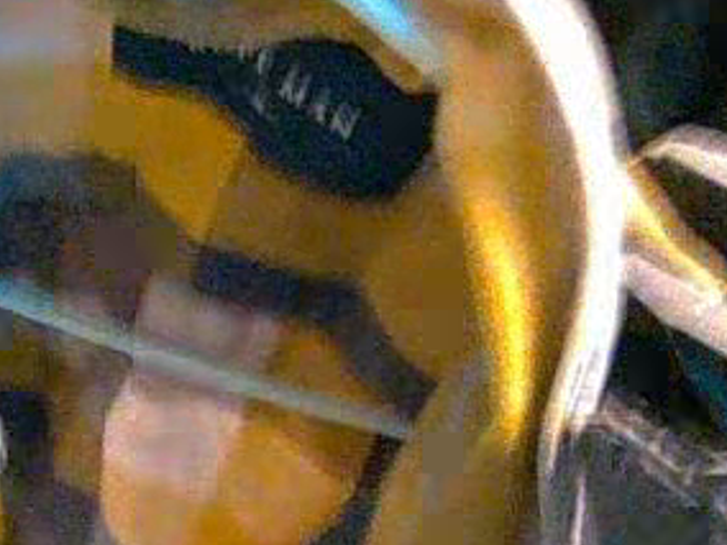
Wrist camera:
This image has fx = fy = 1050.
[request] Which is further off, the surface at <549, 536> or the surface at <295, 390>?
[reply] the surface at <295, 390>
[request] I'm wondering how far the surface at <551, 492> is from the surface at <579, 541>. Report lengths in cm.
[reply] 0.6 centimetres
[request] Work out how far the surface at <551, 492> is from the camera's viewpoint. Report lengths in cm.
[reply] 10.7 centimetres
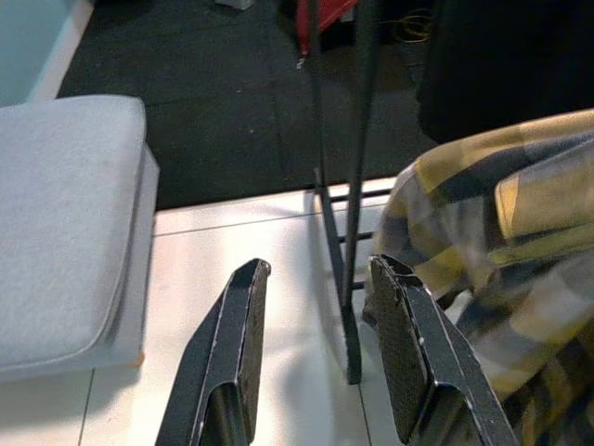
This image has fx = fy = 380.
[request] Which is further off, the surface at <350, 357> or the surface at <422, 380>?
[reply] the surface at <350, 357>
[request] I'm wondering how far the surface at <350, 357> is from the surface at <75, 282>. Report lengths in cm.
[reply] 47.1 centimetres
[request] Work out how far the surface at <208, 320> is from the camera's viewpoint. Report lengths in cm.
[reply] 8.2 centimetres
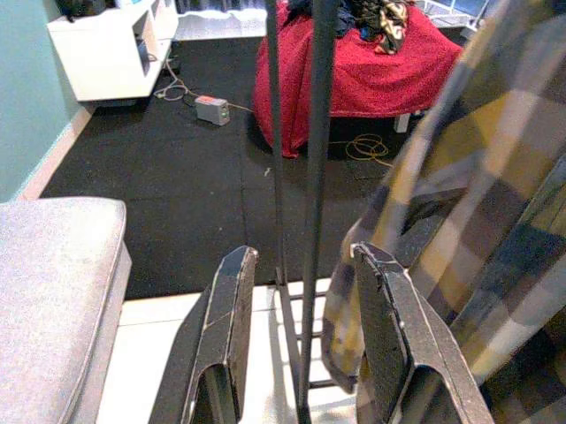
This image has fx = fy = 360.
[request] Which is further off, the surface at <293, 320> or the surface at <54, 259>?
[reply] the surface at <293, 320>
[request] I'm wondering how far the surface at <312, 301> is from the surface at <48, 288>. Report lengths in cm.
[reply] 47.0 centimetres
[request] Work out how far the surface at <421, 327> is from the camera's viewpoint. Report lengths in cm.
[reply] 7.3 centimetres
